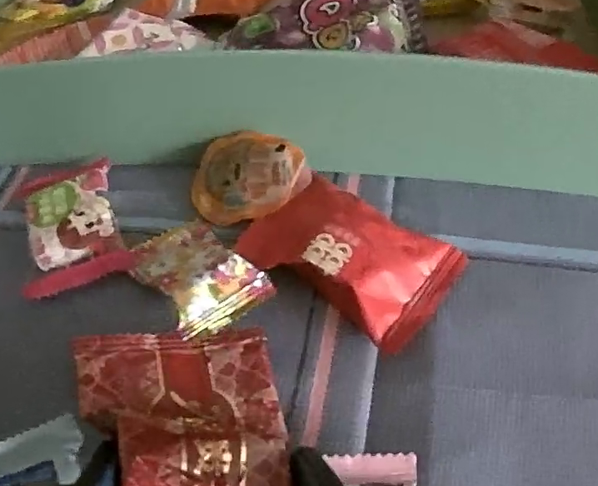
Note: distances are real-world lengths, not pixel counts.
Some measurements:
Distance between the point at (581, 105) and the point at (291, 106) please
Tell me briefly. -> Around 10.6 cm.
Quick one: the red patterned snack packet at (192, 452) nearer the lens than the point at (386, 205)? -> yes
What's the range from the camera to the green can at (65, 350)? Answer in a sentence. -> I can't see the green can here.
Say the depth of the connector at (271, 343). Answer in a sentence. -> I'd need a view that shows the connector, and this one doesn't.
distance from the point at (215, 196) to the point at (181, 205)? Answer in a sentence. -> It's about 1.7 cm.
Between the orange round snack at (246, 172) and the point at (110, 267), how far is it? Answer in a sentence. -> That's roughly 6.1 cm.
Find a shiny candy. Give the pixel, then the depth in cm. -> (204, 278), 20.5 cm
